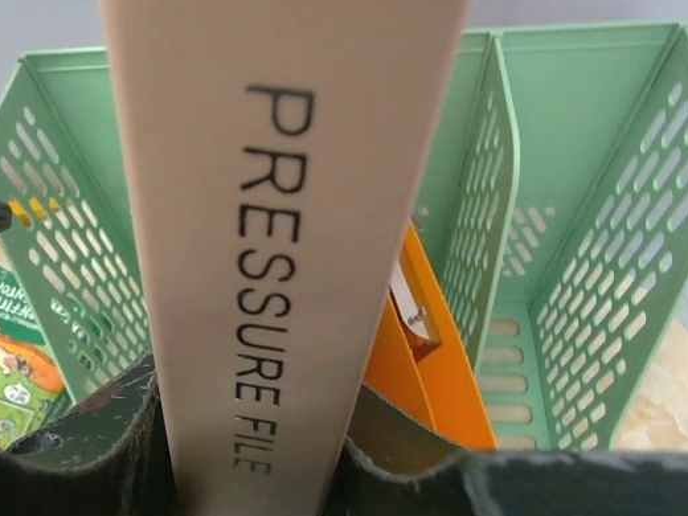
(1) Say the depth of the spot at (576, 27). Report lengths in inches.
Solution: 11.4 inches
(2) Distance between the spot at (332, 344) and the spot at (568, 381) please
Report lengths in inches.
Solution: 14.3 inches
(3) Could you check if the spot at (568, 381) is closer to the camera than 8 inches? True or false?
Solution: false
(4) how far is it the spot at (39, 24) to the spot at (576, 27)
Report lengths in inches.
Solution: 17.6 inches
(5) Find the distance between the spot at (606, 418) and the camera. Report lengths in inches.
Solution: 13.7 inches
(6) From where this photo was taken, how far away is the spot at (76, 454), in inches?
Solution: 2.5 inches
